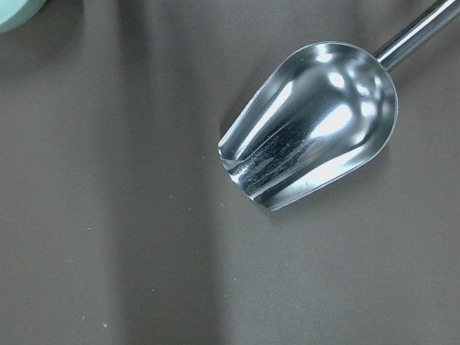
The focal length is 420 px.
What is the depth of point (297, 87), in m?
0.318
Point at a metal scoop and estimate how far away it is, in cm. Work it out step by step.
Position in the image: (320, 117)
Edge pixels: (245, 192), (437, 1)
Span in pixels = √((437 − 245)² + (192 − 1)²) = 271 px
True span ≈ 20.3 cm
Distance = focal length × true span ÷ span in pixels = 420 × 20.3 ÷ 271 = 31.5 cm
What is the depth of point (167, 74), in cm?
35.5
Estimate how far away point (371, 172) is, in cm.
34.7
